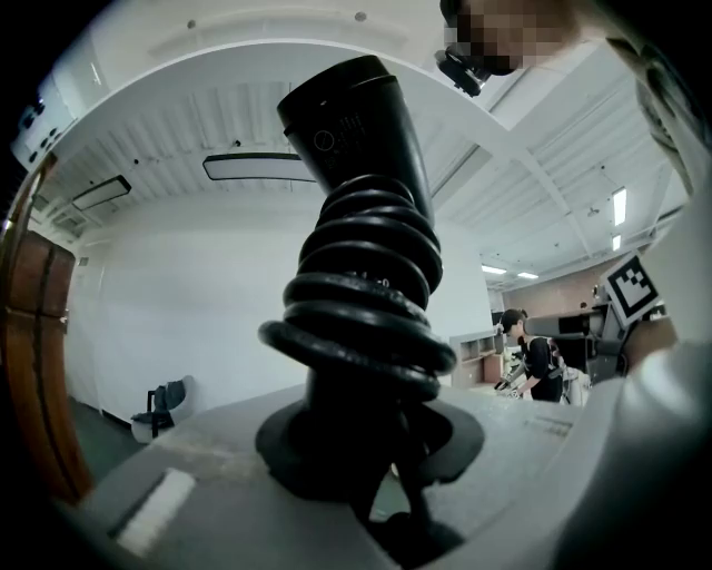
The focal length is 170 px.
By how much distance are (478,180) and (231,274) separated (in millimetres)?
2566

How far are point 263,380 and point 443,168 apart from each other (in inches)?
95.40

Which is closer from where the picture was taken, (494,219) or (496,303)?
(494,219)

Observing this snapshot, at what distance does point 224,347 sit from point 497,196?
3.214 m

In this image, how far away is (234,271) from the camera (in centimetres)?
124.6

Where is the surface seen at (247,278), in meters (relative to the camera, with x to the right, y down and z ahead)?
(-0.941, -0.074, 1.265)

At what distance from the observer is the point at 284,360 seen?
118.7 centimetres

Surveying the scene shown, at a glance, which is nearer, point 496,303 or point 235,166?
point 235,166

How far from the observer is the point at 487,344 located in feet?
5.508

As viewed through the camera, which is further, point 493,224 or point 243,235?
point 493,224

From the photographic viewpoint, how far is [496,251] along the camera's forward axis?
9.719 feet

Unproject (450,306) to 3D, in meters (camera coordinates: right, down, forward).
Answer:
(1.021, 0.215, 1.744)

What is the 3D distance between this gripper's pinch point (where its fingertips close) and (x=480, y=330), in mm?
2309

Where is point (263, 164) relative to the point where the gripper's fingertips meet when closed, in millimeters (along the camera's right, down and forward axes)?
(-658, -892, 787)

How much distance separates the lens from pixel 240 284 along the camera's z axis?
48.78 inches

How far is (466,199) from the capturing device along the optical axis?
1.694 meters

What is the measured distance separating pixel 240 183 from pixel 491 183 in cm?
267.0

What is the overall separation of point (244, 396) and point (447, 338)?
1961 millimetres

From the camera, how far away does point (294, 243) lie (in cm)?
145.7

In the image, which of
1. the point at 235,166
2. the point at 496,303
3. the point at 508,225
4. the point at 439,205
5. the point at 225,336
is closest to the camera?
the point at 235,166

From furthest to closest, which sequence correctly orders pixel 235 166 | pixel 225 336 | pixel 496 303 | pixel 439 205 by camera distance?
pixel 496 303, pixel 439 205, pixel 225 336, pixel 235 166

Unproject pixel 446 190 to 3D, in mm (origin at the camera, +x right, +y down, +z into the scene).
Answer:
(913, -1010, 1493)

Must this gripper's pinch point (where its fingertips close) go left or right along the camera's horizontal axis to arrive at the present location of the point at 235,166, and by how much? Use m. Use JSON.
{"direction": "left", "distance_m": 0.865}

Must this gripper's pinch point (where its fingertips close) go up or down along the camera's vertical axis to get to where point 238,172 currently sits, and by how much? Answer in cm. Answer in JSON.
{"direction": "up", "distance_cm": 88.3}

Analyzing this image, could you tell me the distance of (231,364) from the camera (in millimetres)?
1061

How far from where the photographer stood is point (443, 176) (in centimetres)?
139.7

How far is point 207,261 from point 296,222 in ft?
2.977
